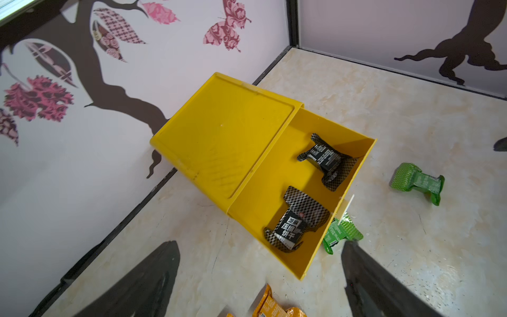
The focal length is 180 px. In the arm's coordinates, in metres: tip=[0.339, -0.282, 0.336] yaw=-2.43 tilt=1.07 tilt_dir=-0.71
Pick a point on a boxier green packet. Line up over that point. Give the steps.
Boxier green packet: pixel (342, 229)
Going straight down, the gripper lands at: (283, 264)
Gap right in the image ≈ 0.100 m
Gap up in the image ≈ 0.064 m
Image right, in the arm's axes = (cos(yaw), sin(yaw)) = (cos(-2.43), sin(-2.43)) = (-0.757, -0.653)
Image up, in the arm's axes = (-sin(yaw), cos(yaw)) = (0.653, -0.757)
Move = gap right × image right + gap up × image up = 0.100 × (-0.757, -0.653) + 0.064 × (0.653, -0.757) = (-0.034, -0.114) m
Goal = tip + move = (0.339, -0.282) + (-0.034, -0.114) = (0.305, -0.396) m
Distance to move = √((-0.034)² + (-0.114)²) = 0.119 m
Already lined up (within 0.02 m)? 0.119 ≥ 0.02, so no
